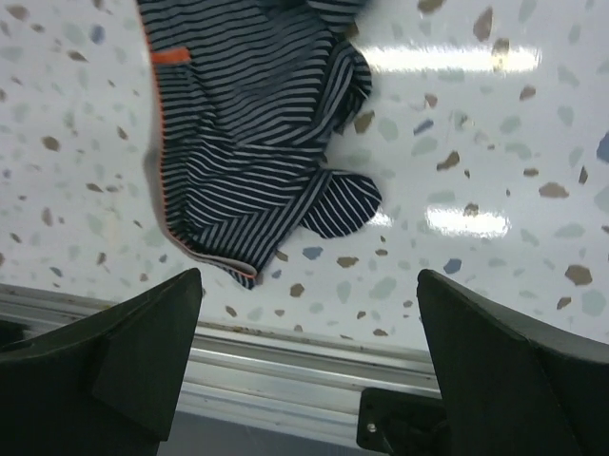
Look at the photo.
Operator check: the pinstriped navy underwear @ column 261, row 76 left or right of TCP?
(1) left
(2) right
1
